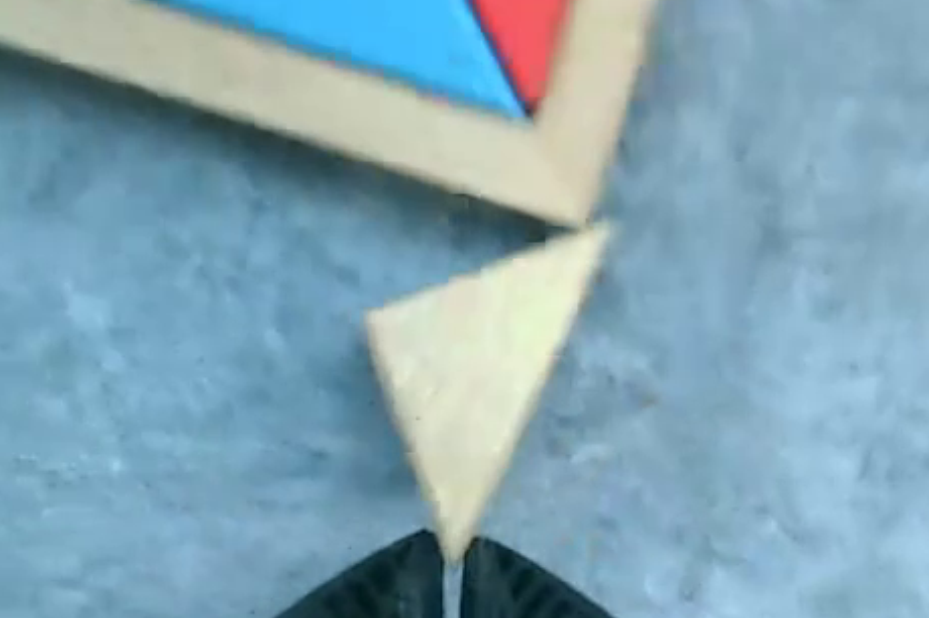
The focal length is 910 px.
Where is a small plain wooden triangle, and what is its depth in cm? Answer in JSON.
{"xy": [475, 372], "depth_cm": 11.0}
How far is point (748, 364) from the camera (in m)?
0.12
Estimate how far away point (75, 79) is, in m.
0.11
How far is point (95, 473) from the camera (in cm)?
13.3
